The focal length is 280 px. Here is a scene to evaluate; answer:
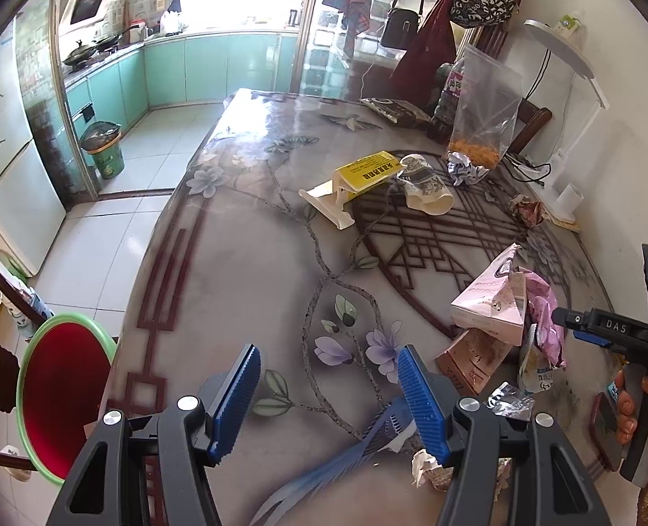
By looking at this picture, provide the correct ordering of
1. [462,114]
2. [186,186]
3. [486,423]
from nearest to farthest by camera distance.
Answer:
[486,423] → [186,186] → [462,114]

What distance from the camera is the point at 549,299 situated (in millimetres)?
276

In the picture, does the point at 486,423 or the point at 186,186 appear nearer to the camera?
the point at 486,423

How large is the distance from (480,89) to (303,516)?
694mm

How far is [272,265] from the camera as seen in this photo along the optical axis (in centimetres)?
27.6

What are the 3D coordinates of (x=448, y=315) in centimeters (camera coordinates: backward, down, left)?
(-27.6, 5.6, -13.7)

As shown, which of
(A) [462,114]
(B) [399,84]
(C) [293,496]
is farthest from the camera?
(B) [399,84]

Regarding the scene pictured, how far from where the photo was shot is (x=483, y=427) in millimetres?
57

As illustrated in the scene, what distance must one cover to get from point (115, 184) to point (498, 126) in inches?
77.54

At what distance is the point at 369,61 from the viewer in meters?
0.89

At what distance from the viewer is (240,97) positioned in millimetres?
535

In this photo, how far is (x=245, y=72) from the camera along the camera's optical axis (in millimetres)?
1949

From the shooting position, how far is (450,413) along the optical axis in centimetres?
6.8

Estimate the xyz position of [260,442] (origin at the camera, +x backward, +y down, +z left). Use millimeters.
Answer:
(-176, 138, 51)

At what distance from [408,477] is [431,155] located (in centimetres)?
53.8

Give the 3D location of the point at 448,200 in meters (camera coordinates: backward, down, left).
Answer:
(-0.349, -0.090, -0.173)

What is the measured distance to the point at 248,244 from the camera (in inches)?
11.31

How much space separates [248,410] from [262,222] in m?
0.20

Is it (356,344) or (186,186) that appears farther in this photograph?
(186,186)

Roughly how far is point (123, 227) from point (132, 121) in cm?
145.0

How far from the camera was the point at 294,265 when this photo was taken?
0.28 m

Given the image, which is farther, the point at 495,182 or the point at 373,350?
the point at 495,182

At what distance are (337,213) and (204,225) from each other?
158mm
